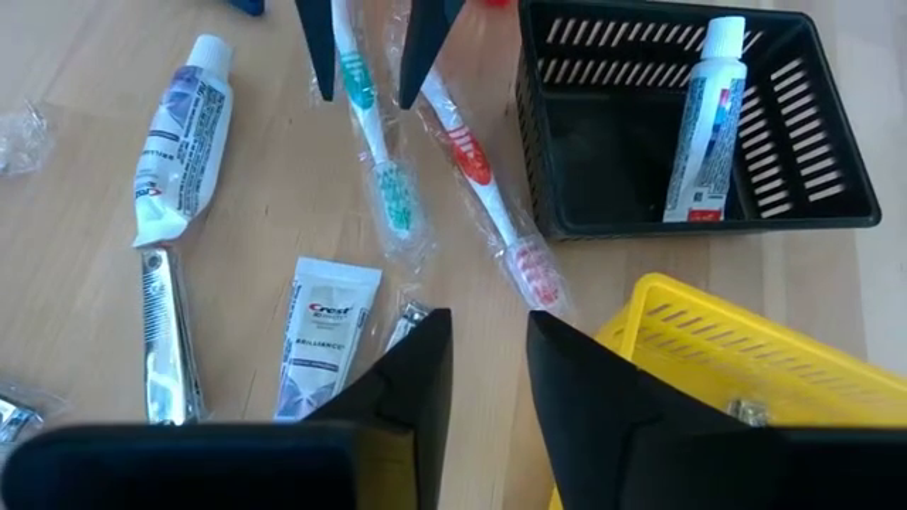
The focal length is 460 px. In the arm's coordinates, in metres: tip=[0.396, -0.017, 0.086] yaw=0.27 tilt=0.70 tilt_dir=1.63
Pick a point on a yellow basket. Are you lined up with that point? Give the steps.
Yellow basket: pixel (709, 376)
Going straight down, the gripper lands at: (437, 364)
Offset right in the picture ≈ 0.128 m
Offset up in the picture ≈ -0.004 m
Picture right, in the arm's axes = (cos(yaw), sin(yaw)) = (cos(0.27), sin(0.27)) = (0.964, 0.267)
Picture up, in the arm's axes = (-sin(yaw), cos(yaw)) = (-0.267, 0.964)
Move = offset right * picture right + offset up * picture up = 0.128 * (0.964, 0.267) + (-0.004) * (-0.267, 0.964) = (0.124, 0.030) m
Goal = tip + move = (0.396, -0.017) + (0.124, 0.030) = (0.520, 0.013) m
Length of the move = sqrt(0.124^2 + 0.030^2) = 0.128 m
Lined up (within 0.02 m)? 0.128 >= 0.02, so no
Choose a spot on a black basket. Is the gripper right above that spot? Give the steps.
Black basket: pixel (665, 128)
Going straight down, the gripper lands at: (437, 364)
Offset right in the picture ≈ 0.128 m
Offset up in the picture ≈ 0.132 m
Picture right, in the arm's axes = (cos(yaw), sin(yaw)) = (cos(0.27), sin(0.27)) = (0.964, 0.267)
Picture up, in the arm's axes = (-sin(yaw), cos(yaw)) = (-0.267, 0.964)
Move = offset right * picture right + offset up * picture up = 0.128 * (0.964, 0.267) + 0.132 * (-0.267, 0.964) = (0.088, 0.161) m
Goal = tip + move = (0.396, -0.017) + (0.088, 0.161) = (0.484, 0.144) m
Length of the move = sqrt(0.088^2 + 0.161^2) = 0.183 m
Lined up (within 0.02 m)? 0.183 >= 0.02, so no
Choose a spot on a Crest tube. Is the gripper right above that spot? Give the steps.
Crest tube: pixel (326, 318)
Going straight down, the gripper lands at: (437, 364)
Offset right in the picture ≈ -0.048 m
Offset up in the picture ≈ 0.016 m
Picture right, in the arm's axes = (cos(yaw), sin(yaw)) = (cos(0.27), sin(0.27)) = (0.964, 0.267)
Picture up, in the arm's axes = (-sin(yaw), cos(yaw)) = (-0.267, 0.964)
Move = offset right * picture right + offset up * picture up = -0.048 * (0.964, 0.267) + 0.016 * (-0.267, 0.964) = (-0.051, 0.003) m
Goal = tip + move = (0.396, -0.017) + (-0.051, 0.003) = (0.345, -0.014) m
Length of the move = sqrt((-0.051)^2 + 0.003^2) = 0.051 m
Lined up (within 0.02 m)? 0.051 >= 0.02, so no
